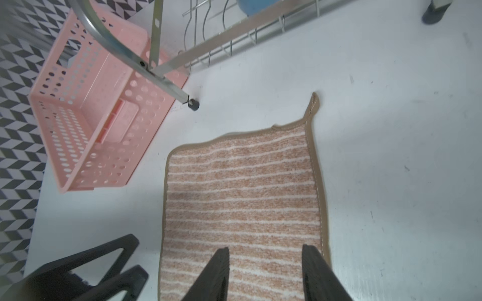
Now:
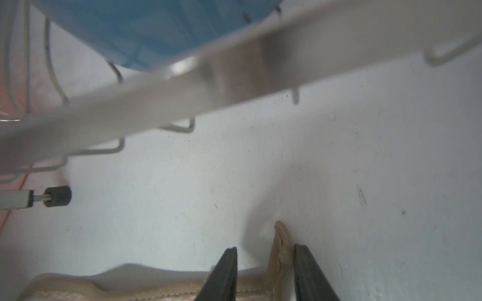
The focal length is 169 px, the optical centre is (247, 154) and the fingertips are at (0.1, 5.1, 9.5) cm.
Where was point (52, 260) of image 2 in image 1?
[186, 137]
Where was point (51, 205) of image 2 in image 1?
[191, 107]
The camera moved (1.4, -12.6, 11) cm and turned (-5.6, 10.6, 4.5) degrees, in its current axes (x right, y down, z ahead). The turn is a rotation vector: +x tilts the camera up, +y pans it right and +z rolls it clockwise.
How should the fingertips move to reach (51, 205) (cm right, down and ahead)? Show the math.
Same point in image 1: (191, 107)
Lens distortion: small, but non-square pixels can throw off triangulation
Estimated depth ≈ 13.4 cm
Right of the camera ≈ -15.6 cm
Down from the camera ≈ 3.7 cm
Offset = (right, down, depth) - fingertips = (-15.6, 3.7, 13.4) - (0.1, 5.1, 9.5) = (-15.7, -1.4, 3.9) cm
Is that point where the fingertips would close? no
